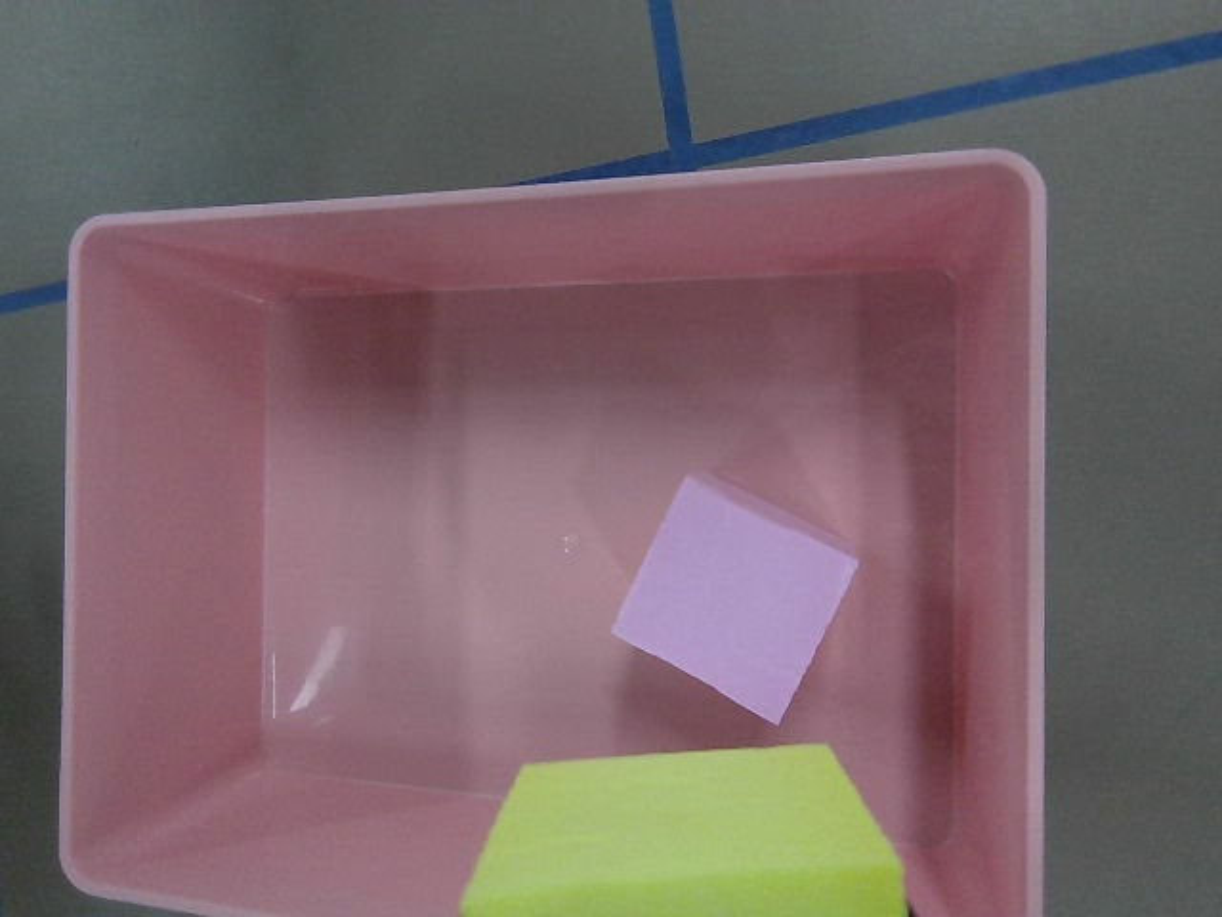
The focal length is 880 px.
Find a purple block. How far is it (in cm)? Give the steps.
Pixel: (736, 593)
Opposite edges: (649, 552), (820, 637)
Size in pixels = sqrt((820 - 649)^2 + (637 - 552)^2) = 191 px
Real size ≈ 6.3 cm
Distance from the camera = focal length * real size / size in pixels = 880 * 6.3 / 191 = 29.0 cm
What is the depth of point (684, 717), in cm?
36.0
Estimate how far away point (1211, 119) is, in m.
0.315
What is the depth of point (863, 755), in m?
0.341
